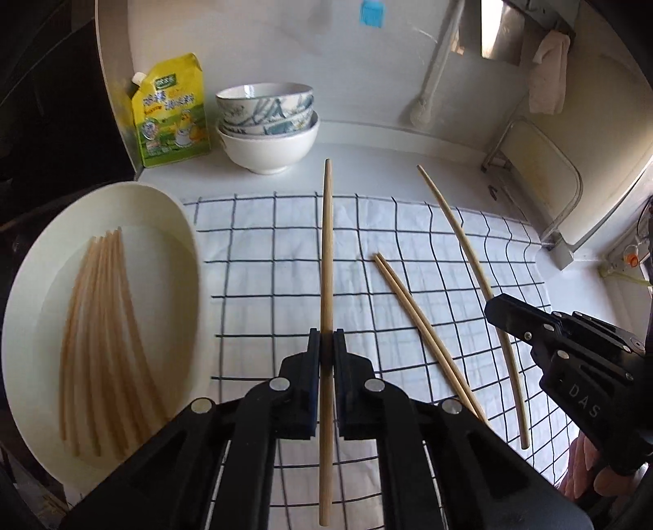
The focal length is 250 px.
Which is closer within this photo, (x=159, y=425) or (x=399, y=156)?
(x=159, y=425)

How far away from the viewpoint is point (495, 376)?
213 mm

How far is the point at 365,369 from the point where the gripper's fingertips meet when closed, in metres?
0.04

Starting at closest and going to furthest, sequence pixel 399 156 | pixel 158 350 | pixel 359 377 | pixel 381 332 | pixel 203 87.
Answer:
pixel 359 377 < pixel 158 350 < pixel 381 332 < pixel 203 87 < pixel 399 156

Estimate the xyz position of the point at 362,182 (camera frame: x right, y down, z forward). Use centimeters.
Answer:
(5.2, -13.1, 34.2)

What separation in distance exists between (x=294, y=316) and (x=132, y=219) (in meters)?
0.22

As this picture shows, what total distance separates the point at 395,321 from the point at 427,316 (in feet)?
0.13

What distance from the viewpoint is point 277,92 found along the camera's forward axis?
272mm

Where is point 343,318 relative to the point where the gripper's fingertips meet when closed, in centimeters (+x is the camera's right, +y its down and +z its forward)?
(1.7, 0.7, 9.9)

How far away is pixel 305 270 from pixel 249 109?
181 millimetres

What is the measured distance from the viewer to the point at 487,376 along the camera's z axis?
213mm

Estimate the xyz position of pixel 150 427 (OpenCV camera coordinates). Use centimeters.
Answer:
(-13.7, 12.1, 13.1)

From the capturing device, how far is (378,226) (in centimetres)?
28.4

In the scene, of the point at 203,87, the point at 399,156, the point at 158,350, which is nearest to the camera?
the point at 158,350

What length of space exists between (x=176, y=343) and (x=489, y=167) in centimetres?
59.7

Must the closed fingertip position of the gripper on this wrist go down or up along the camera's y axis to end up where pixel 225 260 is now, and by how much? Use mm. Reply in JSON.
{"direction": "up", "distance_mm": 48}

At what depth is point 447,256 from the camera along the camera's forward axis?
0.941ft

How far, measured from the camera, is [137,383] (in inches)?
5.79

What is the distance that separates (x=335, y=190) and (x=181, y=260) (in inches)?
8.42

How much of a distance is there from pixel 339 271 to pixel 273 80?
30.0 cm

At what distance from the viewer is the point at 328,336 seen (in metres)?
0.12

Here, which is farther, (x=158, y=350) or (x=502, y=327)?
(x=158, y=350)

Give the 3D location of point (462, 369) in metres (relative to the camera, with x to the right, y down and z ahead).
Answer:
(0.140, 0.099, 0.216)

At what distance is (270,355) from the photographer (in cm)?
20.3

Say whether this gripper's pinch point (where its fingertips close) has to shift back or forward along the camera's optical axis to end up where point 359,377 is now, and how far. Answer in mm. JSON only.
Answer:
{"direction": "back", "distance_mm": 45}

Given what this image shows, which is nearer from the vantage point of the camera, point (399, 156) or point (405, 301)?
point (405, 301)

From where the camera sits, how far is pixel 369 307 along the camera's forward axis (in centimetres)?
23.9
